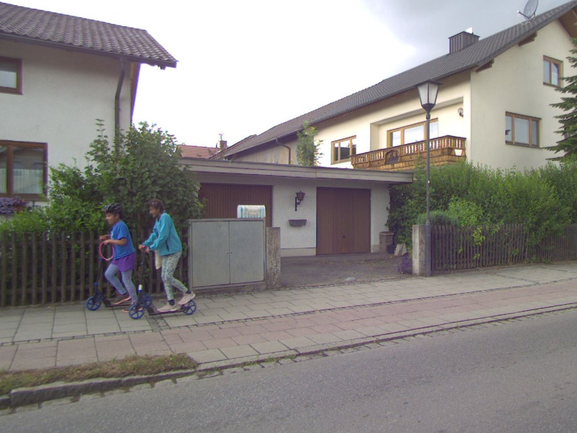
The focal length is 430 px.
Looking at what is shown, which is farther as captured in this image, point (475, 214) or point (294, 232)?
point (294, 232)

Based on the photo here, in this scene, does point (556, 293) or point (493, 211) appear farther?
point (493, 211)

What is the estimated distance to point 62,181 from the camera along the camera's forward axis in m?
7.17

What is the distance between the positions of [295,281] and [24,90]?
7.36 metres

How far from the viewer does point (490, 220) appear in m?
11.9

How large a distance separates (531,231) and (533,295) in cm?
474

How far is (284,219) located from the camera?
563 inches

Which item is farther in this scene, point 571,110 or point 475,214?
point 571,110

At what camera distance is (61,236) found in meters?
6.77

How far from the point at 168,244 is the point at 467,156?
14.1 metres

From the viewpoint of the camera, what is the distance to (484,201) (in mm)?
12161

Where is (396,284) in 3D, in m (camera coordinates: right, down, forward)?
(2.09, 1.25, 8.22)

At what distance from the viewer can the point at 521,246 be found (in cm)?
1132

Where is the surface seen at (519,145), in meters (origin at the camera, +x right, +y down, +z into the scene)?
(10.03, -2.94, 18.14)

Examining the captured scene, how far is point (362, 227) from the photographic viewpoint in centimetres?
1592

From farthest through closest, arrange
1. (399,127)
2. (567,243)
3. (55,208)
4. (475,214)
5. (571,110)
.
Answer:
(399,127) → (571,110) → (567,243) → (475,214) → (55,208)

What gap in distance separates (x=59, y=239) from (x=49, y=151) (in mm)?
4643

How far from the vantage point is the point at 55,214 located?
648 cm

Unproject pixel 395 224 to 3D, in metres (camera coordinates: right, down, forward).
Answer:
(4.01, 0.29, 15.92)

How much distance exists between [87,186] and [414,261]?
6681 millimetres

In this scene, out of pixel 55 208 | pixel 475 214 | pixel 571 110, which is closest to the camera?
pixel 55 208

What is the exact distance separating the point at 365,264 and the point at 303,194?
4100 millimetres

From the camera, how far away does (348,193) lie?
15630 millimetres
